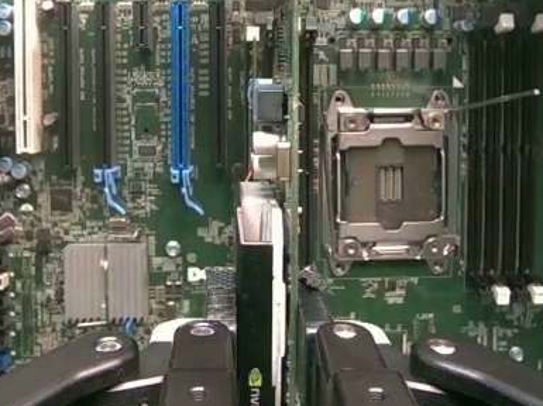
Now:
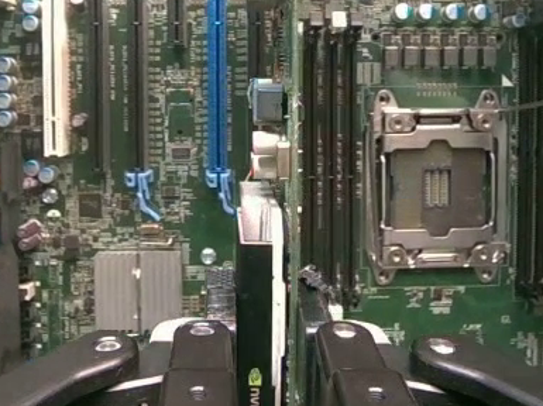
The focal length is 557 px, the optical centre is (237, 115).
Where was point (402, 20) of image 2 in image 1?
[356, 24]
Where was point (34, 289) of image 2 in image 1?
[8, 280]
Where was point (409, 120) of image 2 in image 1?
[363, 119]
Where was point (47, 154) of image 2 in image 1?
[19, 151]
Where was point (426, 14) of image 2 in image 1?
[379, 19]
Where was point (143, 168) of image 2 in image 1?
[110, 164]
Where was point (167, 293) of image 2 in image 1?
[133, 284]
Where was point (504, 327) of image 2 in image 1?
[455, 317]
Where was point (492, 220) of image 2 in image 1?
[443, 214]
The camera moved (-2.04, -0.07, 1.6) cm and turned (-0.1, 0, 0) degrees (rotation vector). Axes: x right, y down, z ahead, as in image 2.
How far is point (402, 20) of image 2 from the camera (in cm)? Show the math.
Match in image 1: (356, 24)
Lens distortion: small
Without the rotation = (356, 24) rotated by (0.1, 0, 0) degrees = (356, 23)
Disparity in x = 356 − 402 = -46 px
Pixels from centre = 356 − 237 = 119 px
Depth = (focal length × move right − pixels from centre × move ahead) / disparity = (557 × (-2.04) − 119 × 1.6) / (-46) = (-1136.28 − 190.4) / (-46) = -1326.68 / (-46) = 28.8 cm
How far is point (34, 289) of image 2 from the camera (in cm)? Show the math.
Match in image 1: (8, 280)
Lens distortion: small
Without the rotation = (8, 280) rotated by (0.1, 0, 0) degrees = (8, 279)
Disparity in x = 8 − 34 = -26 px
Pixels from centre = 8 − 237 = -229 px
Depth = (focal length × move right − pixels from centre × move ahead) / disparity = (557 × (-2.04) − (-229) × 1.6) / (-26) = (-1136.28 − (-366.4)) / (-26) = -769.88 / (-26) = 29.6 cm
